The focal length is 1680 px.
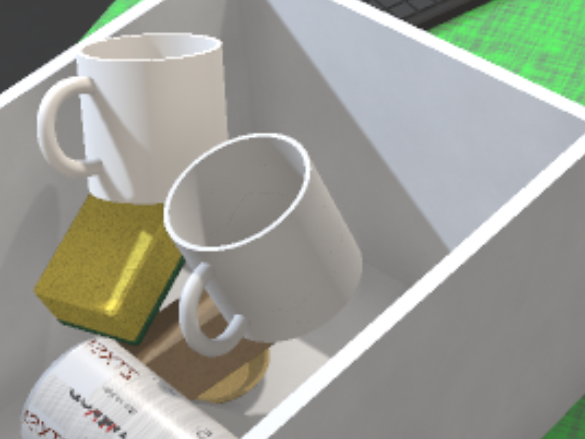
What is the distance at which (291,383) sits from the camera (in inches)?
43.78

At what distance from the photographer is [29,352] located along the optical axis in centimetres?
111.0

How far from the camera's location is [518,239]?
2.995 feet

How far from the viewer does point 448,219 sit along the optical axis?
43.08 inches

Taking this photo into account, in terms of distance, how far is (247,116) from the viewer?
1.183 m

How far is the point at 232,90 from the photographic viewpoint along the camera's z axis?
1157mm

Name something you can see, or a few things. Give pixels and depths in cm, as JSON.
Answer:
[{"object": "mug", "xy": [140, 112], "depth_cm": 96.0}, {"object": "sponge", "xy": [112, 269], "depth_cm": 100.6}, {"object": "can", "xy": [118, 431], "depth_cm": 87.9}]

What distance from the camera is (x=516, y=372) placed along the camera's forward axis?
989 millimetres
